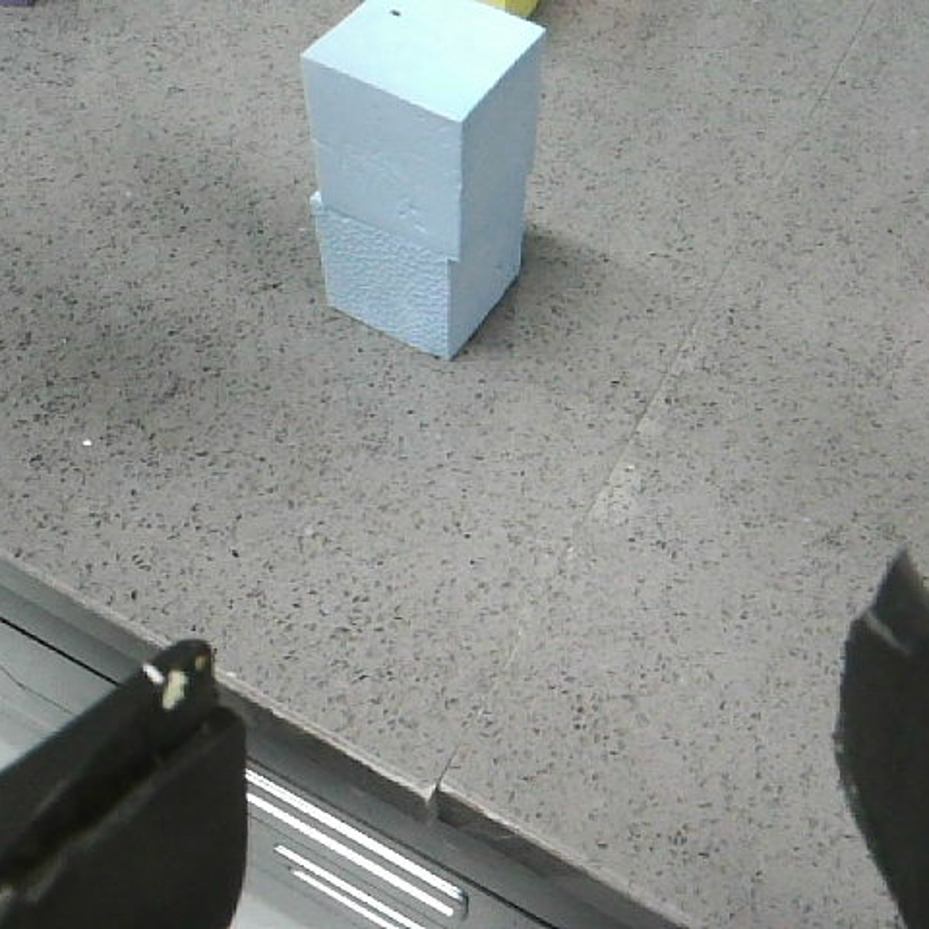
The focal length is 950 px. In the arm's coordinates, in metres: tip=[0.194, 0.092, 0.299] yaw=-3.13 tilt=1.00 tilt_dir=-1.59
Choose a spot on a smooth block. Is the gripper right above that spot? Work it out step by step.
Smooth block: pixel (424, 88)
Where the gripper would land: below the picture
Gap right in the picture ~ -0.028 m
Gap up in the picture ~ 0.224 m
Picture right, in the arm's axes = (cos(yaw), sin(yaw)) = (cos(-3.13), sin(-3.13)) = (-1.000, -0.012)
Picture up, in the arm's axes = (-sin(yaw), cos(yaw)) = (0.012, -1.000)
Move = gap right * picture right + gap up * picture up = -0.028 * (-1.000, -0.012) + 0.224 * (0.012, -1.000) = (0.031, -0.224) m
New position = tip + move = (0.194, 0.092) + (0.031, -0.224) = (0.225, -0.132) m
Distance to move = sqrt(0.031**2 + (-0.224)**2) = 0.226 m
Lined up (within 0.02 m)? 0.226 >= 0.02, so no
